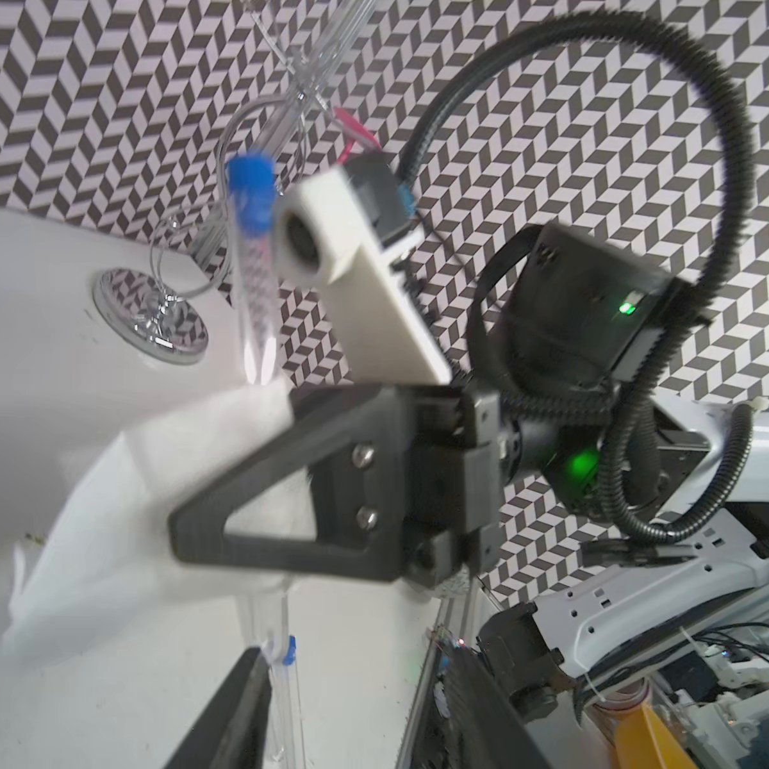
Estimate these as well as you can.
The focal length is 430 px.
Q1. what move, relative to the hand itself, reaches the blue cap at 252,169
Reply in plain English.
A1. 3.0 centimetres left, 9.1 centimetres up and 11.5 centimetres forward, relative to the hand.

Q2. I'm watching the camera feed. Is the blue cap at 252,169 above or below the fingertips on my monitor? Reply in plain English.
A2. The blue cap at 252,169 appears above the fingertips in the 2D image.

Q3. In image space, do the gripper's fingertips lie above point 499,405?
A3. No.

